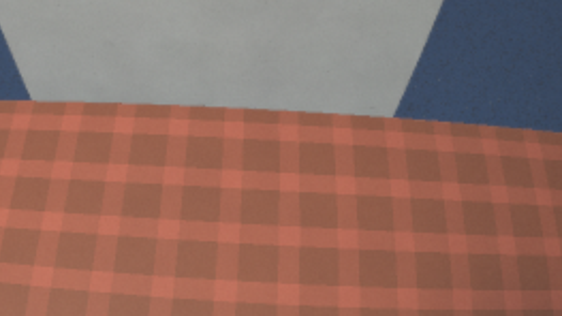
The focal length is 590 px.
Pixel <129, 274> has a depth from the camera of 26.5 cm.
Pixel <535, 248> lies at roughly 29.7 cm from the camera.
From where the picture was taken, pixel <520, 45> is about 163.9 cm away.
The distance separating pixel <110, 227> and pixel <195, 218> is roughly 4.2 cm.
Seen from the camera, pixel <473, 56> lies further off than pixel <195, 218> by about 130.7 cm.
The camera is separated from pixel <110, 227> by 27.6 cm.
The range from the camera to pixel <287, 13> is 74.9 cm.
